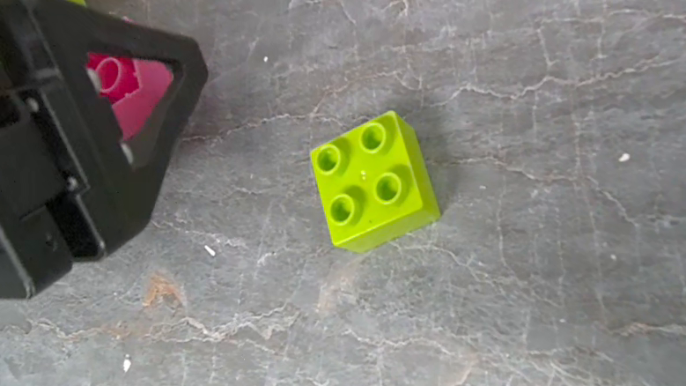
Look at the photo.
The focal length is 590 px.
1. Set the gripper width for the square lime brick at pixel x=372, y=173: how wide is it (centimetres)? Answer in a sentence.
I'd put it at 3.3 centimeters.
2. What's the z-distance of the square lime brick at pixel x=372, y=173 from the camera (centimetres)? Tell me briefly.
Looks like 18.4 centimeters.
